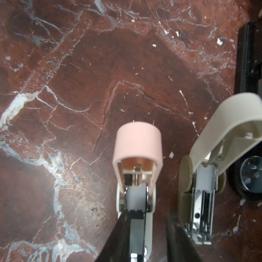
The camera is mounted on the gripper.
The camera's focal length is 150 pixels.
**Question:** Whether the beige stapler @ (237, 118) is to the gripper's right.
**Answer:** yes

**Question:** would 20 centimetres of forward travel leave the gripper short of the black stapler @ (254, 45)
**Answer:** no

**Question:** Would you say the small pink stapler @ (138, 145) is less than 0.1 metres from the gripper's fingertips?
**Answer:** yes

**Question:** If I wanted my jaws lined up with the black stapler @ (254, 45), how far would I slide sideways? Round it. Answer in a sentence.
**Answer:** Relative to the jaws, the side-to-side position of the black stapler @ (254, 45) is 4 inches to the right.

